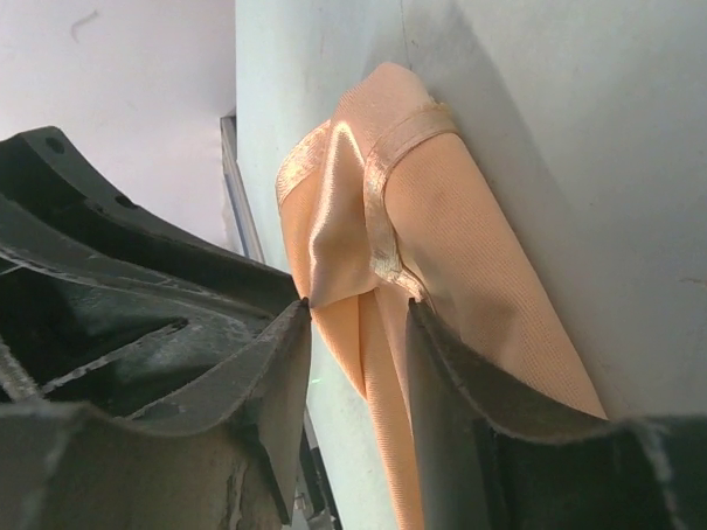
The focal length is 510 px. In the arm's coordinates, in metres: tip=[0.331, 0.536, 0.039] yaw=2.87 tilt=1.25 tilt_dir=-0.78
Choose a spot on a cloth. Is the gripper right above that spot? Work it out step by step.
Cloth: pixel (397, 232)
Going straight down, the gripper lands at: (367, 305)
Offset right in the image: about 0.019 m
Offset up in the image: about 0.030 m
Image right, in the arm's axes = (cos(yaw), sin(yaw)) = (cos(2.87), sin(2.87)) = (-0.963, 0.268)
Image up, in the arm's axes = (-sin(yaw), cos(yaw)) = (-0.268, -0.963)
Move = offset right * image right + offset up * image up = 0.019 * (-0.963, 0.268) + 0.030 * (-0.268, -0.963) = (-0.026, -0.024) m
Target = tip + move = (0.331, 0.536) + (-0.026, -0.024) = (0.305, 0.512) m
Length of the move = sqrt((-0.026)^2 + (-0.024)^2) = 0.035 m
Lined up (within 0.02 m)? 0.035 >= 0.02, so no
